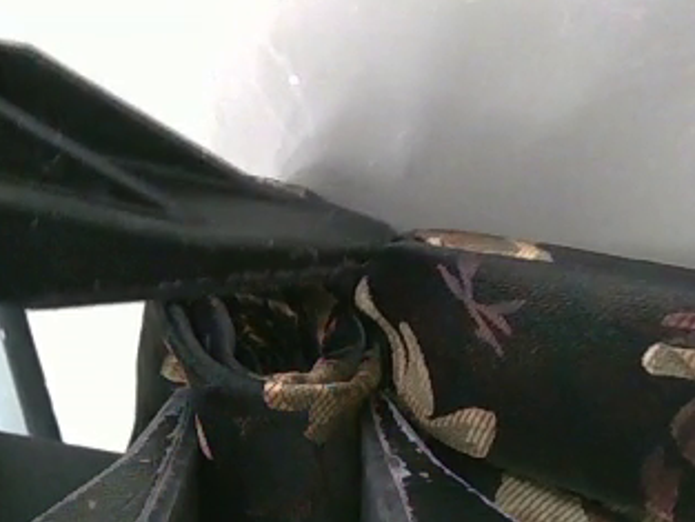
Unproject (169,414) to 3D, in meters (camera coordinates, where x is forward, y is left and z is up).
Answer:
(0.127, 0.026, -0.023)

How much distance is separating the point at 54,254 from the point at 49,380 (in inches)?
9.34

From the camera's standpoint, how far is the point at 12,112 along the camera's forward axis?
0.13 meters

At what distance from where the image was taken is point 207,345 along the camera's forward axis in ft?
0.43

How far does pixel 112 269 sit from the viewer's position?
117 millimetres

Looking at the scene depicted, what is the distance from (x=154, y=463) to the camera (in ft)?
0.35

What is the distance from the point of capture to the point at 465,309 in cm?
12.7

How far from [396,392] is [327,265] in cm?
2.2

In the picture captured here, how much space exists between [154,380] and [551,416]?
0.224 ft

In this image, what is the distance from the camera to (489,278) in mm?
125

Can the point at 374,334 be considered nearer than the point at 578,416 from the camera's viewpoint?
No

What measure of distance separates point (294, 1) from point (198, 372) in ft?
0.27

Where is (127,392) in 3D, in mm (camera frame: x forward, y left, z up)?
(270, 69, -41)

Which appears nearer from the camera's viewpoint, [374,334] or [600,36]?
[600,36]

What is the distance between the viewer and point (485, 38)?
13.3 cm

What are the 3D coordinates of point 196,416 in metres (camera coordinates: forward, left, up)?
(0.126, 0.022, -0.023)

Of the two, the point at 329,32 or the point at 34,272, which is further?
the point at 329,32

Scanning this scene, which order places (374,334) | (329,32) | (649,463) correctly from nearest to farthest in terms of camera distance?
(649,463), (374,334), (329,32)

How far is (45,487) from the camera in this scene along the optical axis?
16.5 centimetres

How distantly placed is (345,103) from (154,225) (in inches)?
2.20

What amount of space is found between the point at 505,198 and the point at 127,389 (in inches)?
6.76

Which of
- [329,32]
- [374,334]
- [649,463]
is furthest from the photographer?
[329,32]

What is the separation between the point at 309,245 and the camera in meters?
0.13
